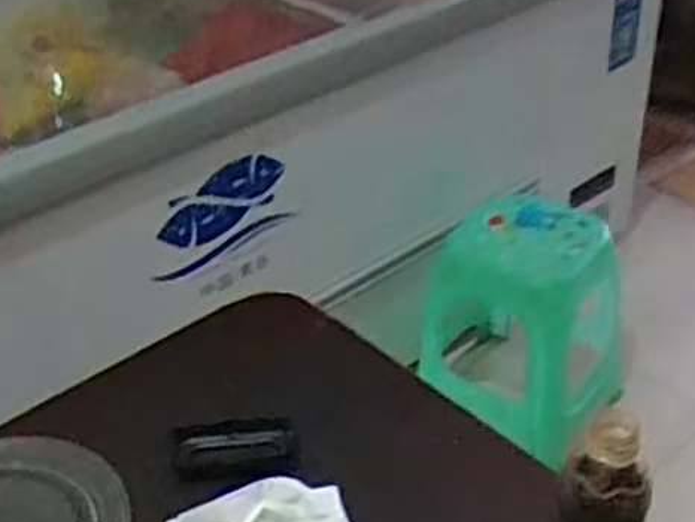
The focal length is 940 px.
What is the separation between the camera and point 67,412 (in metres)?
0.953

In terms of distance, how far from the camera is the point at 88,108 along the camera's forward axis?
81.37 inches

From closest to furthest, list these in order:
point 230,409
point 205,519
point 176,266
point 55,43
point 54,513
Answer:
point 205,519, point 54,513, point 230,409, point 176,266, point 55,43

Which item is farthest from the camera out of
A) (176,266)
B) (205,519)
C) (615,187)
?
(615,187)

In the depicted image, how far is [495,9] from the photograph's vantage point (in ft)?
6.007

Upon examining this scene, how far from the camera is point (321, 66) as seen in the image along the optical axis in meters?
1.529

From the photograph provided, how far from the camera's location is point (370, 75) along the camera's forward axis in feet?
5.459

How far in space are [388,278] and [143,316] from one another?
0.482 m

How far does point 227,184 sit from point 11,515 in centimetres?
74.8

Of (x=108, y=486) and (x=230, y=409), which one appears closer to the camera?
(x=108, y=486)

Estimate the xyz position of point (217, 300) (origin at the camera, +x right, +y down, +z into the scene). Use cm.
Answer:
(-21.4, 6.5, 154.7)

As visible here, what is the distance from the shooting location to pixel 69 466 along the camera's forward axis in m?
0.849

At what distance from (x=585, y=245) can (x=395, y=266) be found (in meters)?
0.346

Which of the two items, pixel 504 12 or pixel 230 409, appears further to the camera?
pixel 504 12

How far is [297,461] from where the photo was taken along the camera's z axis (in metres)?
0.829

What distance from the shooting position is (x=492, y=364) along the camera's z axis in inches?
79.02

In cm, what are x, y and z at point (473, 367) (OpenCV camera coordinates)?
(26.9, 22.8, 200.1)

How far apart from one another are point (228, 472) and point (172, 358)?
202 millimetres

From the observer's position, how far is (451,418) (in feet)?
3.019

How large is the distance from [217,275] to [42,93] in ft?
2.269

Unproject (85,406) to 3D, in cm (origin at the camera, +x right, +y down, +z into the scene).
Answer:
(-27.7, 15.4, 99.5)

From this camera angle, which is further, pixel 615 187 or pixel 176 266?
pixel 615 187

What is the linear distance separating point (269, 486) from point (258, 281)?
2.991 ft
